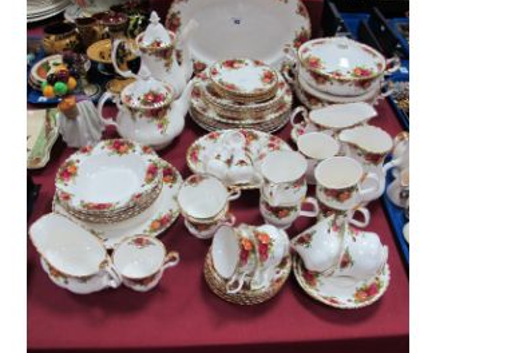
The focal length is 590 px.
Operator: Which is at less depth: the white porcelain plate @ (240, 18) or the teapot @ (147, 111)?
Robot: the teapot
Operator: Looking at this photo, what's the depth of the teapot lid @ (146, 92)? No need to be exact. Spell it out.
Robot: one hundred twenty-six centimetres
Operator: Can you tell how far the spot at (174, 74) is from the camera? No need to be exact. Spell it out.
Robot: one hundred thirty-nine centimetres
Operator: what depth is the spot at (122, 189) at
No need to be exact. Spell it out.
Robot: one hundred sixteen centimetres
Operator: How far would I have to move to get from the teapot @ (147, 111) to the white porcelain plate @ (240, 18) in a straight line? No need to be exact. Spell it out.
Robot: fifty-two centimetres
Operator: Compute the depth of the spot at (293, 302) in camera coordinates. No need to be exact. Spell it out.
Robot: one hundred four centimetres
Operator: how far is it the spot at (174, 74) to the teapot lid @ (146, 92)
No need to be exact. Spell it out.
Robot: sixteen centimetres
